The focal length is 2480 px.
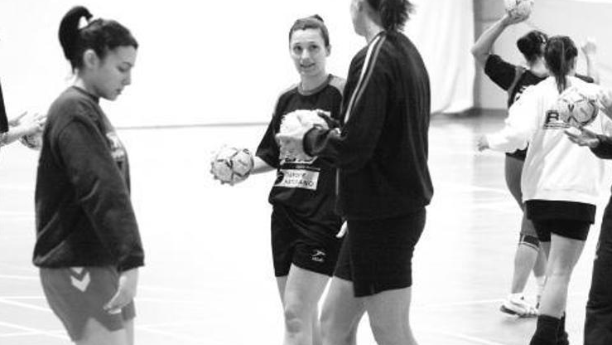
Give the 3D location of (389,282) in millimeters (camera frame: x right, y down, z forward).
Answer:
(335, 440, 9962)

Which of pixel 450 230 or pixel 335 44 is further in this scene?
pixel 335 44

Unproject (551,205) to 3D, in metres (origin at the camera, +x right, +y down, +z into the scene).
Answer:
(1.37, 0.18, 13.86)

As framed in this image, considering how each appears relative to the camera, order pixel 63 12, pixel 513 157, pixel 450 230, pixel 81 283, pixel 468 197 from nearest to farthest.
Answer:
pixel 81 283
pixel 513 157
pixel 450 230
pixel 468 197
pixel 63 12

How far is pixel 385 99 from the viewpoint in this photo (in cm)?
967

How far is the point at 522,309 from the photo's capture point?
1685cm

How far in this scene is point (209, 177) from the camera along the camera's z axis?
1254 inches

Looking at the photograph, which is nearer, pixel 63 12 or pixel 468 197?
pixel 468 197

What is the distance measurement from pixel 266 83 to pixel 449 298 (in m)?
30.6

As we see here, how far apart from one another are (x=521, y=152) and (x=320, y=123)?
769 centimetres

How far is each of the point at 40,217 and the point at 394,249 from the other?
1.88 metres

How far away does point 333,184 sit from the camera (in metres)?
11.8

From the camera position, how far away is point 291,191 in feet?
38.9

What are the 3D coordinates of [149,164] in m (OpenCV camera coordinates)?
(-2.13, -0.11, 33.82)

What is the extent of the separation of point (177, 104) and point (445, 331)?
30.5 metres

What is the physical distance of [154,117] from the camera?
150 feet

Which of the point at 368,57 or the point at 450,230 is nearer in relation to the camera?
the point at 368,57

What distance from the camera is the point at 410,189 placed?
9.93m

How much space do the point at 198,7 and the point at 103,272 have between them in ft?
124

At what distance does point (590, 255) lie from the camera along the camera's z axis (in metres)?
21.5

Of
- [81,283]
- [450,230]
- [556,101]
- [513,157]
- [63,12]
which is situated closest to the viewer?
[81,283]

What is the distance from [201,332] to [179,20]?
30334 millimetres

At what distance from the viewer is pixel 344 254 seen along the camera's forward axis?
10.5 m
